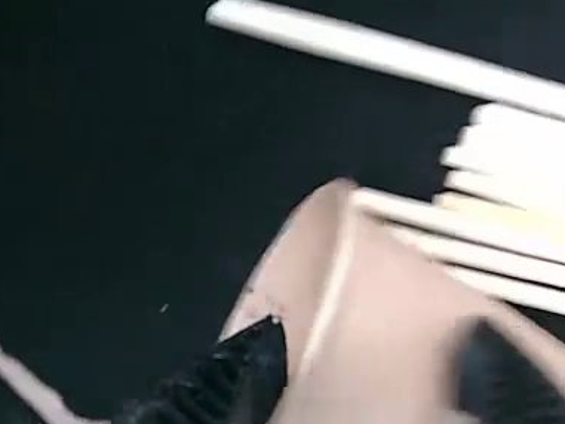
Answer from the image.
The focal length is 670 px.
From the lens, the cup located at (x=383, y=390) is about 13 cm away.
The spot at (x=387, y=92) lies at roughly 16 cm from the camera.
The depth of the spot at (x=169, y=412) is 11 cm.
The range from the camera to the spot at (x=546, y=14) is 15 cm.
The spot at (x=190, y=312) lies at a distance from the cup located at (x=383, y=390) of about 7 cm.
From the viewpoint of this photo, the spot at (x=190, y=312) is 19 cm away.
